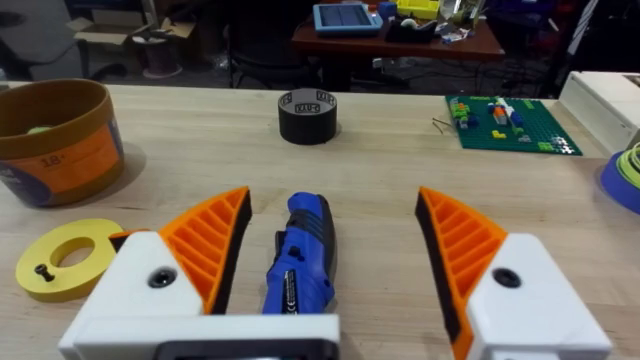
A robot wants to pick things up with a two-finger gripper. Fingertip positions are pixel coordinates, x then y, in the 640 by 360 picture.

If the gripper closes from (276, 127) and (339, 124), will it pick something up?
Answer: Yes

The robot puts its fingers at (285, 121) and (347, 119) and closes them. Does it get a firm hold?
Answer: No

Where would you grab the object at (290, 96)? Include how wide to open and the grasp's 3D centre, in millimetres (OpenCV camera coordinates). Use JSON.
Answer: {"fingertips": [[276, 121], [338, 122]], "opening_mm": 90, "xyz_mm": [-24, -77, 534]}

